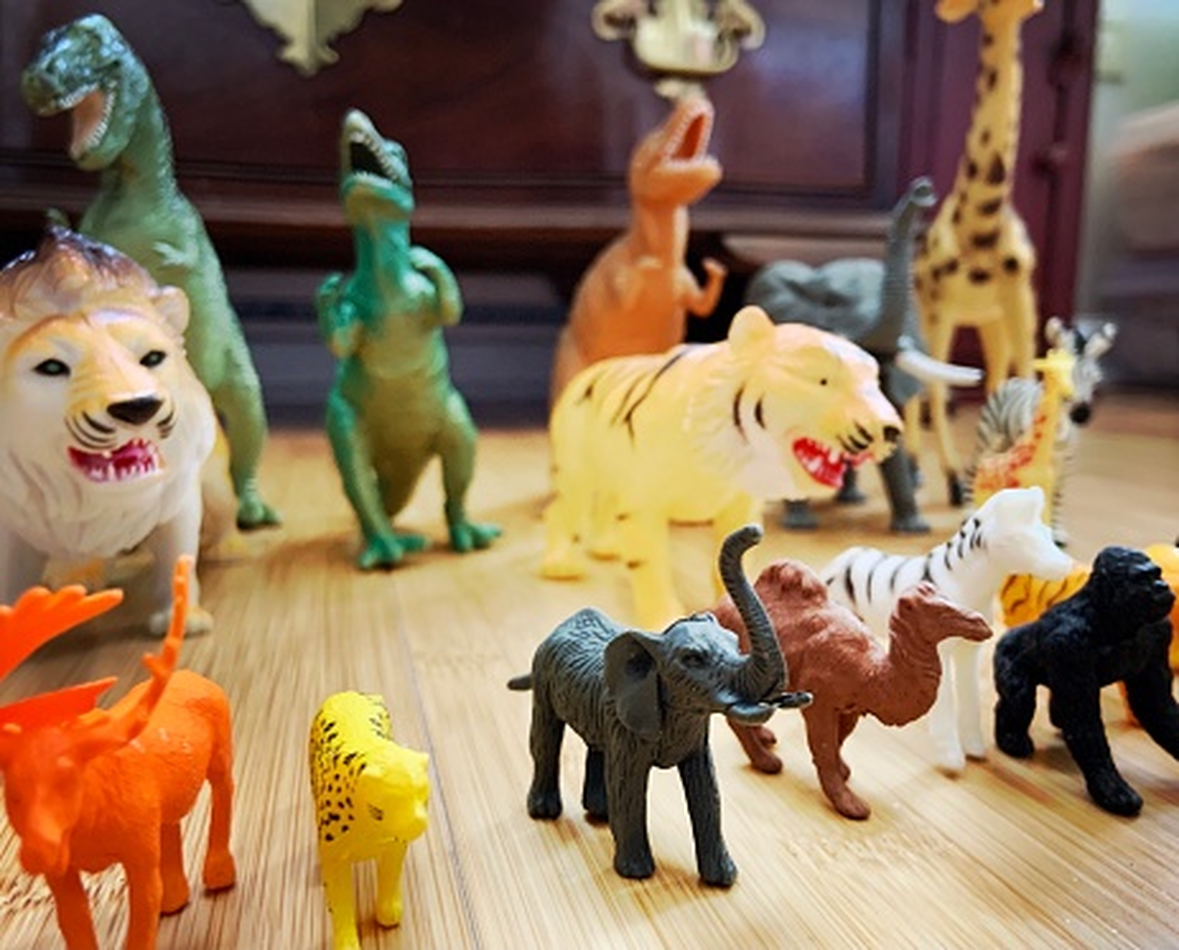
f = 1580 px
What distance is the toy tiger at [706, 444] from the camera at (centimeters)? 34.3 cm
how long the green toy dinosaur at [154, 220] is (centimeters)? 13.4 cm
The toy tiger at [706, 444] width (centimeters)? 4.1 cm
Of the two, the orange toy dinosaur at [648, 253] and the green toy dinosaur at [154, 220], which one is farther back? the orange toy dinosaur
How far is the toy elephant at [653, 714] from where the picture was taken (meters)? 0.250 m
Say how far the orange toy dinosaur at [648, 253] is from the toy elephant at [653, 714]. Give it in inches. 9.8 in
